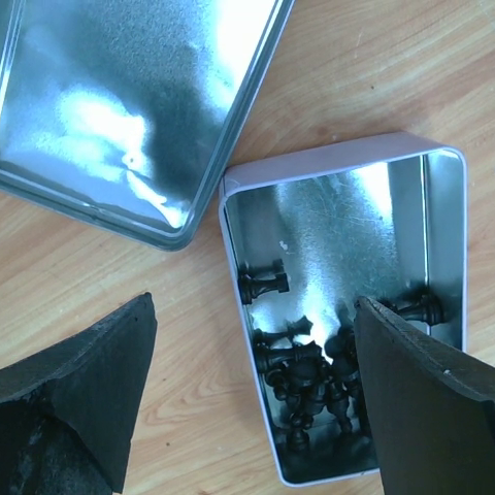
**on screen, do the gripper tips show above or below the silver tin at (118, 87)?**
below

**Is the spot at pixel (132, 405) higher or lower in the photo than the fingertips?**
lower

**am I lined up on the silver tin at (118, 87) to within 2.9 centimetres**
no

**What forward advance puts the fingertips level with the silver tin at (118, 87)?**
12.1 centimetres

